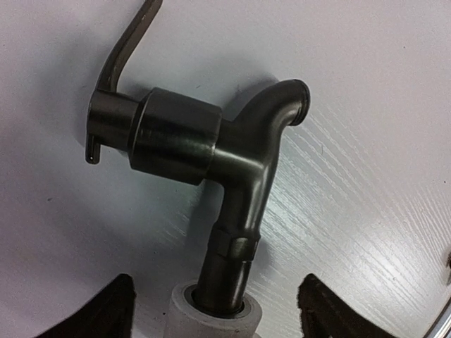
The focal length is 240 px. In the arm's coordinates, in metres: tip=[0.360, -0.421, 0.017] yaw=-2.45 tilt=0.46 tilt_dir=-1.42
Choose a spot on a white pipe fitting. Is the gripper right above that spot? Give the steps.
White pipe fitting: pixel (211, 327)
Where the gripper would land: (220, 286)
Offset right in the image: about -0.009 m
Offset up in the image: about -0.003 m
Image right, in the arm's axes = (cos(yaw), sin(yaw)) = (cos(-2.45), sin(-2.45)) = (-0.770, -0.638)
Image up, in the arm's axes = (-sin(yaw), cos(yaw)) = (0.638, -0.770)
Move = offset right * image right + offset up * image up = -0.009 * (-0.770, -0.638) + (-0.003) * (0.638, -0.770) = (0.005, 0.008) m
New position = tip + move = (0.360, -0.421) + (0.005, 0.008) = (0.365, -0.413) m
Distance to move = sqrt(0.005^2 + 0.008^2) = 0.009 m
Lined up (within 0.02 m)? 0.009 < 0.02, so yes
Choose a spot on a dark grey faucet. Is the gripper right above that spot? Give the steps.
Dark grey faucet: pixel (232, 155)
Where the gripper would land: (220, 286)
Offset right in the image: about 0.000 m
Offset up in the image: about 0.055 m
Image right, in the arm's axes = (cos(yaw), sin(yaw)) = (cos(-2.45), sin(-2.45)) = (-0.770, -0.638)
Image up, in the arm's axes = (-sin(yaw), cos(yaw)) = (0.638, -0.770)
Move = offset right * image right + offset up * image up = 0.000 * (-0.770, -0.638) + 0.055 * (0.638, -0.770) = (0.035, -0.042) m
New position = tip + move = (0.360, -0.421) + (0.035, -0.042) = (0.395, -0.463) m
Distance to move = sqrt(0.035^2 + (-0.042)^2) = 0.055 m
Lined up (within 0.02 m)? 0.055 >= 0.02, so no
